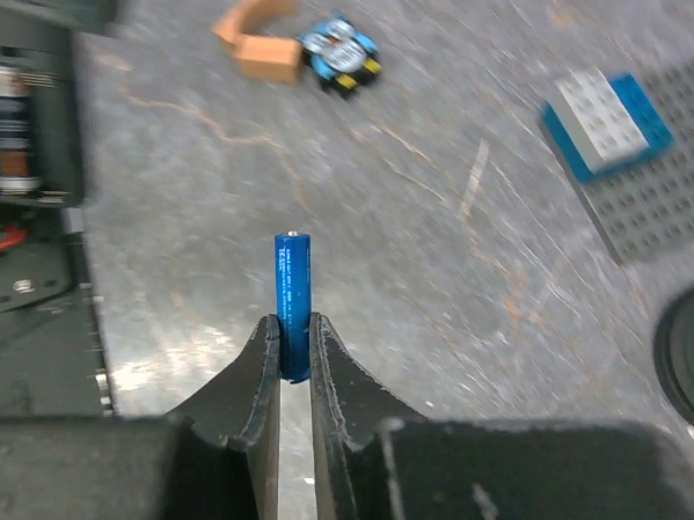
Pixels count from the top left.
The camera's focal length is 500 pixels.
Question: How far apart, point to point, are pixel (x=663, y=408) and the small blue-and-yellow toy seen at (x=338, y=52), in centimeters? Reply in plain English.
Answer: A string stretched from pixel (x=663, y=408) to the small blue-and-yellow toy seen at (x=338, y=52) would measure 35.0 cm.

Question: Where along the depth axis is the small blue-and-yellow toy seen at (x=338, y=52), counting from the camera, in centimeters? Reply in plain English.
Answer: The distance between the lens and the small blue-and-yellow toy seen at (x=338, y=52) is 41.7 cm.

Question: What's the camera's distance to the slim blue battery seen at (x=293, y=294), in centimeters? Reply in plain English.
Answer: The distance between the lens and the slim blue battery seen at (x=293, y=294) is 14.1 cm.

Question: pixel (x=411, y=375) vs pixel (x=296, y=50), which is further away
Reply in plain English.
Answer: Between pixel (x=411, y=375) and pixel (x=296, y=50), the more distant from the lens is pixel (x=296, y=50).

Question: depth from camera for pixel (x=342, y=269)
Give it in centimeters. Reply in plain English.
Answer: From the viewpoint of this photo, pixel (x=342, y=269) is 38.0 cm away.

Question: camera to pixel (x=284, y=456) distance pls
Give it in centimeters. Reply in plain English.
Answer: From the viewpoint of this photo, pixel (x=284, y=456) is 34.0 cm away.

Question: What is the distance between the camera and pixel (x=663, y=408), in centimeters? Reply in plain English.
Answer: The photo places pixel (x=663, y=408) at a depth of 34.2 cm.

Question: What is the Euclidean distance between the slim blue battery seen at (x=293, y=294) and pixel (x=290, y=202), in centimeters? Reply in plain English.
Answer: The straight-line distance between the slim blue battery seen at (x=293, y=294) and pixel (x=290, y=202) is 26.6 cm.

